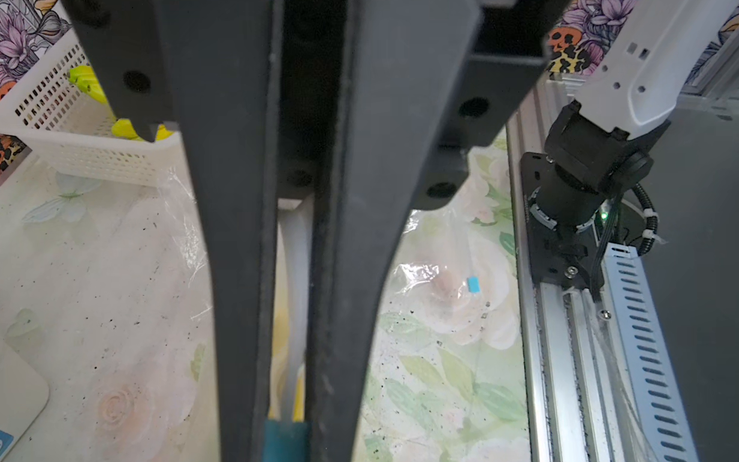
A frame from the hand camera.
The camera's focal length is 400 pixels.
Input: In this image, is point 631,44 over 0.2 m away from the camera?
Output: Yes.
